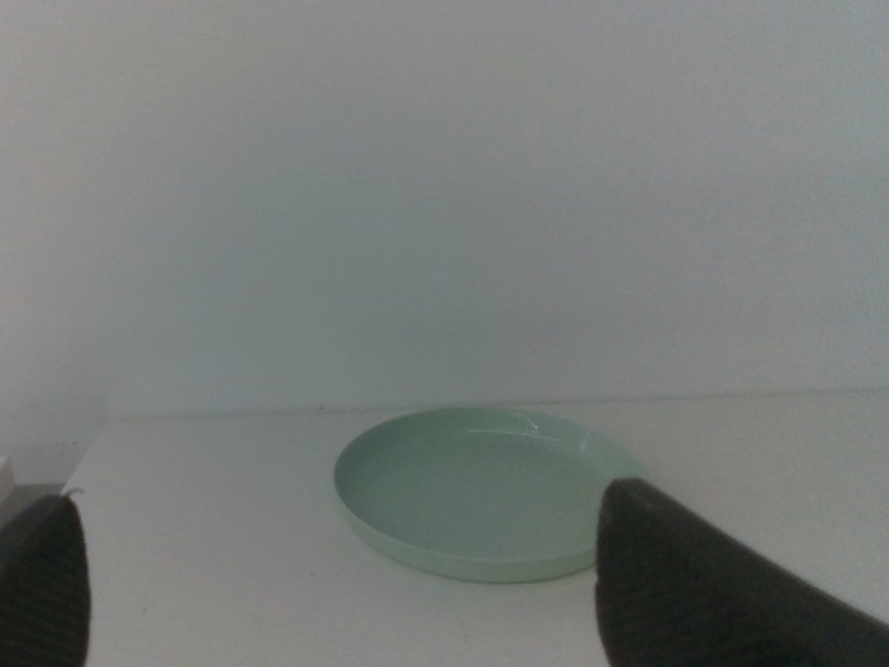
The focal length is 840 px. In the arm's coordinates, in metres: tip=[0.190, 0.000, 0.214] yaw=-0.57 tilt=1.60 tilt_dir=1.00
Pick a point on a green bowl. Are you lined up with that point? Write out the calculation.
Green bowl: pixel (489, 486)
Where the gripper would land, going straight down: below the image
Error right in the image ≈ 0.098 m
Error up in the image ≈ 0.354 m
Image right, in the arm's axes = (cos(yaw), sin(yaw)) = (cos(-0.57), sin(-0.57)) = (0.842, -0.540)
Image up, in the arm's axes = (-sin(yaw), cos(yaw)) = (0.540, 0.842)
Move = error right · image right + error up · image up = 0.098 · (0.842, -0.540) + 0.354 · (0.540, 0.842) = (0.274, 0.245) m
Goal = tip + move = (0.190, 0.000) + (0.274, 0.245) = (0.464, 0.245) m
Length of the move = √(0.274² + 0.245²) = 0.368 m
Lined up (within 0.02 m)? 0.368 ≥ 0.02, so no
